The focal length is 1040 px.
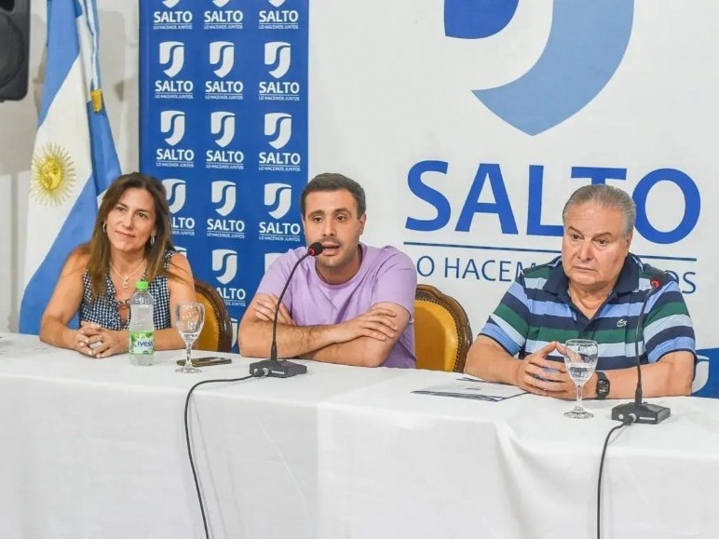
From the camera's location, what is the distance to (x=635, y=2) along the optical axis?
3805 mm

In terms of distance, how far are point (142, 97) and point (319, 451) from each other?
8.89 feet

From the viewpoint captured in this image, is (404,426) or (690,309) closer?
(404,426)

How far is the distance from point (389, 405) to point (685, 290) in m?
1.91

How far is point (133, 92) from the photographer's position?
15.1ft

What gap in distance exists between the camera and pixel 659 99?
3.80 meters

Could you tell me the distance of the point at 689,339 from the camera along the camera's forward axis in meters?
2.58

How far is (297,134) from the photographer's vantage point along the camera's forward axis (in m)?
4.32

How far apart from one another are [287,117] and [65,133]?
3.05ft

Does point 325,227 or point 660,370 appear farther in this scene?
point 325,227

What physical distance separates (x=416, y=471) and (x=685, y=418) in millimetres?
589

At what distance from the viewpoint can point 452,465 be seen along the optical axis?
2161mm

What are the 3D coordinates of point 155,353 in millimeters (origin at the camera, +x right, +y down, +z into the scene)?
(-586, 240, 2988)

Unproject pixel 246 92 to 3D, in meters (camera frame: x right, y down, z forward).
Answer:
(-0.48, -0.74, 4.39)

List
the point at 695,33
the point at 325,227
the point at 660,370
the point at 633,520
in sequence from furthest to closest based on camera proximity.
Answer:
1. the point at 695,33
2. the point at 325,227
3. the point at 660,370
4. the point at 633,520

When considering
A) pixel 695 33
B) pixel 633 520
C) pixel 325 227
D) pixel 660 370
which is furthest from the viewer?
pixel 695 33

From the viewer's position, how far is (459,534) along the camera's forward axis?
7.02 feet

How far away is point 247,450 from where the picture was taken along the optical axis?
7.74 ft

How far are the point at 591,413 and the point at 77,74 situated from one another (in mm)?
2885

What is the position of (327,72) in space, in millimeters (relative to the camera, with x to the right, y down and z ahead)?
(-131, -805, 4253)

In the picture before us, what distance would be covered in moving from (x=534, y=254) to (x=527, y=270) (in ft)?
3.72

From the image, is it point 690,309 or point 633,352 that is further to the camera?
point 690,309

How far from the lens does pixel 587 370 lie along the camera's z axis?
2239mm
